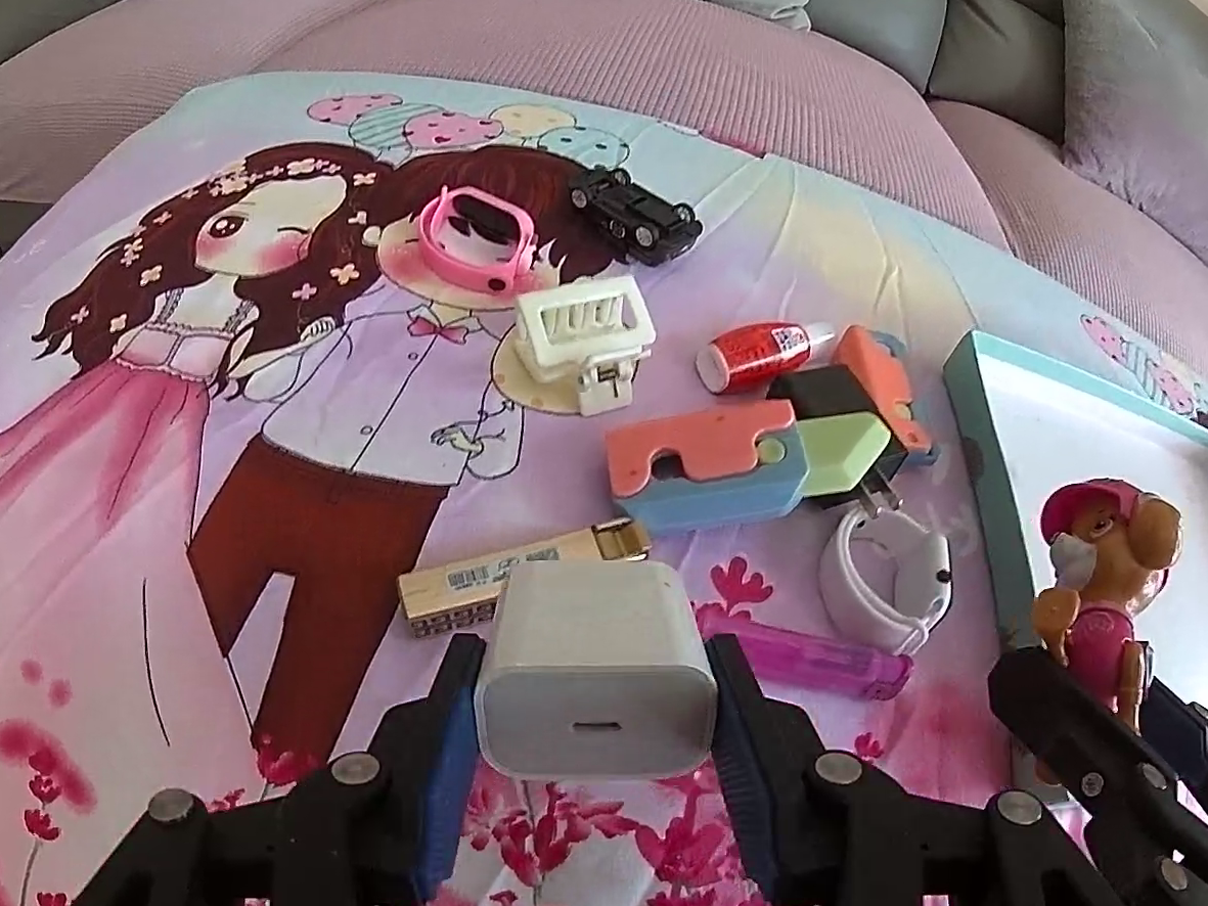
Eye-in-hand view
**Question:** Taking the top-left corner as the origin, which would have the maximum y pixel coordinate, the green plug at <848, 453> or the white charger cube at <596, 672>?
**Answer:** the white charger cube

**Question:** Turn the image upside down: which of the magenta lighter at <826, 658> or the white clip at <585, 333> would now appear lower?
**Answer:** the white clip

**Question:** Once the picture is given a quarter turn to the left, is the magenta lighter at <826, 658> positioned higher or lower than the white charger cube at <596, 672>?
**Answer:** higher

**Question:** If the white charger cube at <596, 672> were picked up and set down right beside the green plug at <848, 453>, would it have moved mostly away from the camera or toward the camera?
**Answer:** away from the camera

**Question:** Which of the black car at <632, 212> or the white charger cube at <596, 672> could the wrist camera touch with a shorter straight move?
**Answer:** the white charger cube

**Question:** In the camera view, does sliding the black car at <632, 212> away from the magenta lighter at <826, 658> mean moving it right or left?
**Answer:** left

